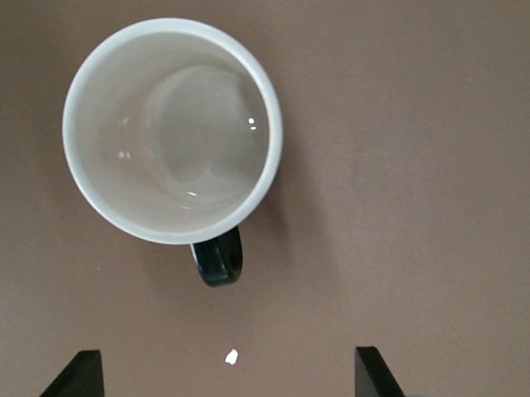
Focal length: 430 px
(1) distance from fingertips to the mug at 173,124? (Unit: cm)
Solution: approximately 15.5 cm
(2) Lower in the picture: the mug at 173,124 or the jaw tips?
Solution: the jaw tips
